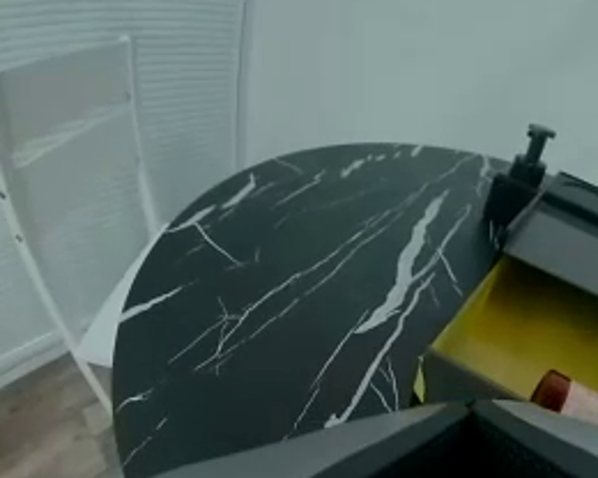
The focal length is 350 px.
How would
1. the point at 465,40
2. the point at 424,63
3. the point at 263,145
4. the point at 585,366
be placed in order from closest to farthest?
the point at 585,366 → the point at 465,40 → the point at 424,63 → the point at 263,145

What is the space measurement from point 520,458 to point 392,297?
236 millimetres

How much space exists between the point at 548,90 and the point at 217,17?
0.93m

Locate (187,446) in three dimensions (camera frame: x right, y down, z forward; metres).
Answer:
(-0.073, 0.117, 0.203)

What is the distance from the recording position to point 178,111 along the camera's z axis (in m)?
1.07

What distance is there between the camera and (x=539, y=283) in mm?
279

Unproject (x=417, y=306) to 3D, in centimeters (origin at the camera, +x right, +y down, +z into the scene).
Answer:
(9.6, 5.9, 28.5)

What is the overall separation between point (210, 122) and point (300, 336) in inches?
40.04

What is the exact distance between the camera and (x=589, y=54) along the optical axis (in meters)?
0.48

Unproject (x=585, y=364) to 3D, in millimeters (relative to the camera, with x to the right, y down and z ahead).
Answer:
(220, 112, 208)

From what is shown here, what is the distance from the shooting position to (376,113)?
96.8 cm

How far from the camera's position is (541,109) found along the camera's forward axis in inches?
23.59

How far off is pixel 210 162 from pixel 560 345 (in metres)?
1.16

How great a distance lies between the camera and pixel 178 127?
1.10 meters

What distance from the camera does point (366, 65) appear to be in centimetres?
93.9

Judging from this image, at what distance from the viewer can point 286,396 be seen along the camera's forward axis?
0.746 ft

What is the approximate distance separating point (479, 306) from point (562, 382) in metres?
0.11

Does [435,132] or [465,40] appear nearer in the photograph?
[465,40]

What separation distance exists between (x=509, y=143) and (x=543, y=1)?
0.34m

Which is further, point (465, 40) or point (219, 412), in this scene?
point (465, 40)

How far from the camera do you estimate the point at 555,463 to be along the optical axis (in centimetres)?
5.1

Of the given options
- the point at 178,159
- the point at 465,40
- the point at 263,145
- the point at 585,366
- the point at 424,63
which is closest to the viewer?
the point at 585,366

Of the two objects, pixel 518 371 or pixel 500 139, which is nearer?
pixel 518 371
